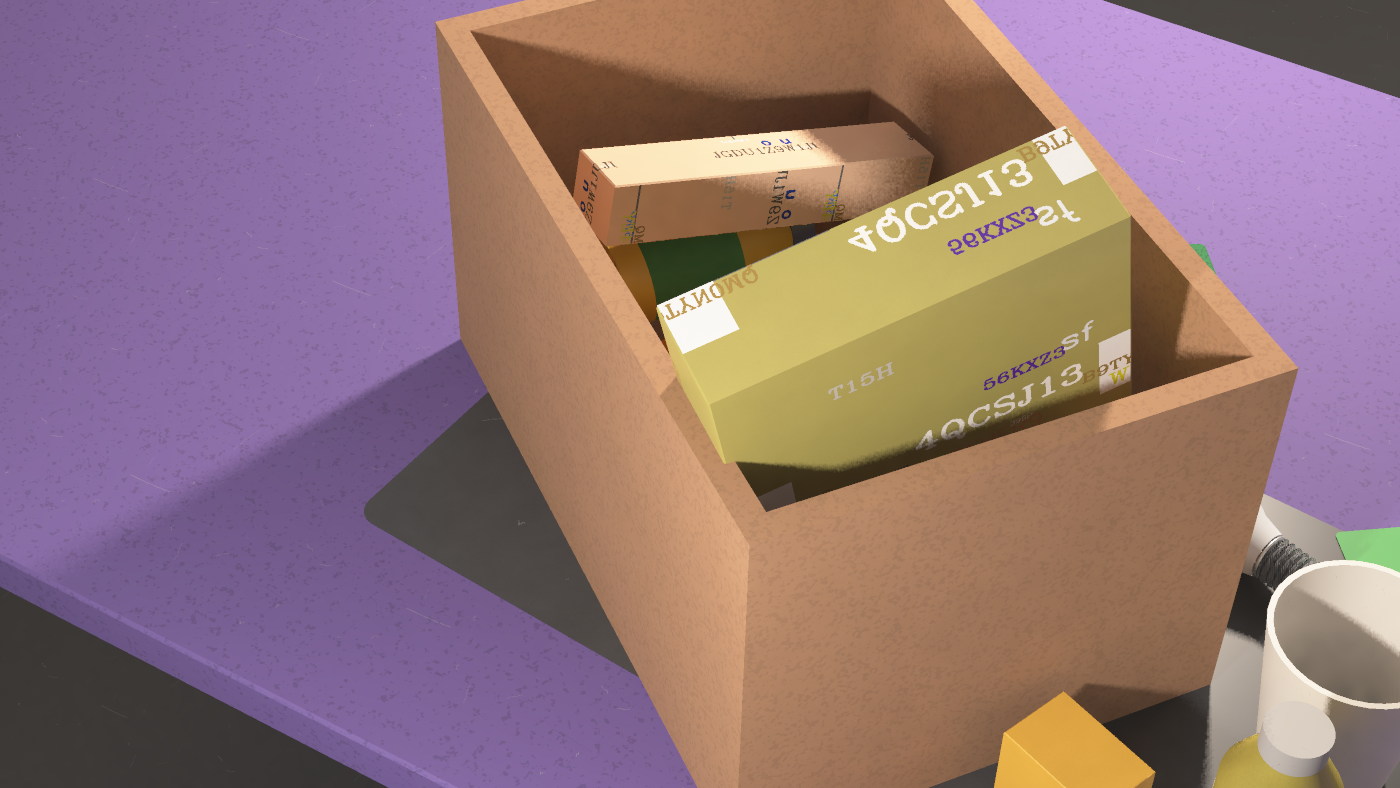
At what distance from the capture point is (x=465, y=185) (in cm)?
119.7

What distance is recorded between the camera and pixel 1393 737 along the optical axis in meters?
1.03

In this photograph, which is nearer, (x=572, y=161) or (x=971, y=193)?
(x=971, y=193)

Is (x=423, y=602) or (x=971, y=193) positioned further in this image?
(x=423, y=602)

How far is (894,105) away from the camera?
1273 millimetres

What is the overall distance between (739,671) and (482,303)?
1.103ft

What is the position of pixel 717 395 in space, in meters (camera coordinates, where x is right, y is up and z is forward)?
(0.007, -0.001, 0.911)

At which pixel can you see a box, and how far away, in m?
(915, 326), 0.926 m

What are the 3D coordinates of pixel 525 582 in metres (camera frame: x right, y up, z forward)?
(-0.090, -0.097, 1.186)

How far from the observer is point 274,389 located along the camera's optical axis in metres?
1.28

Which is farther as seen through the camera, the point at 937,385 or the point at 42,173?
the point at 42,173

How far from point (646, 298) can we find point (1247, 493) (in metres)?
0.33

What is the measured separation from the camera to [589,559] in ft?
3.85

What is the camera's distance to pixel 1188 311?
40.83 inches

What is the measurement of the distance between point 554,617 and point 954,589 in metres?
0.26

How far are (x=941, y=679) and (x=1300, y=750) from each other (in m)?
0.16

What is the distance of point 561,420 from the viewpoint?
1145mm

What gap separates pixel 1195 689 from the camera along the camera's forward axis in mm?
1144
